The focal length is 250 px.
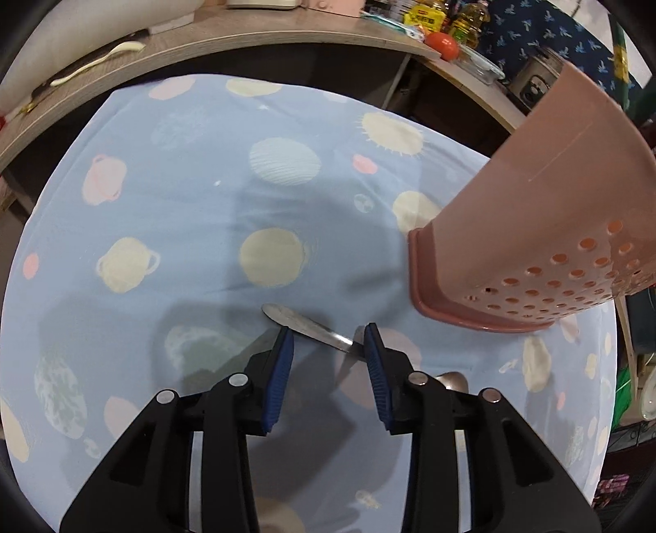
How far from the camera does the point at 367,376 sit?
12.1 centimetres

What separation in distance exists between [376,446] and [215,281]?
121 mm

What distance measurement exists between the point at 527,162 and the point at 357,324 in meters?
0.113

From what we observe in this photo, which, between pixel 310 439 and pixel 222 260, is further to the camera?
pixel 222 260

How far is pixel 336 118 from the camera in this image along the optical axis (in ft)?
0.618

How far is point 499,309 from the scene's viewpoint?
12.2cm

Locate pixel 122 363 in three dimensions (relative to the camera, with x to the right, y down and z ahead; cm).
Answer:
(-10.6, 5.0, 9.0)

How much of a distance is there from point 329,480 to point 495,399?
0.300 ft

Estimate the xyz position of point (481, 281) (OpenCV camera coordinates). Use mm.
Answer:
(72, 7, 102)

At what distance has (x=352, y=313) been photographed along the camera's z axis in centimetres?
13.2

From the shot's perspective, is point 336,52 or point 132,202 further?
point 336,52

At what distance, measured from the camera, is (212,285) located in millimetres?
119

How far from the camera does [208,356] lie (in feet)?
0.348

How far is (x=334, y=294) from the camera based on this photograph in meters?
0.133

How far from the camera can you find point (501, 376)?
0.137m

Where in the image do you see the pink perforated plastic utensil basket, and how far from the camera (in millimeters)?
(533,254), 73 millimeters

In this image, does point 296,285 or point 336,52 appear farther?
point 336,52

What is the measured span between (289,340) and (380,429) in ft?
0.227
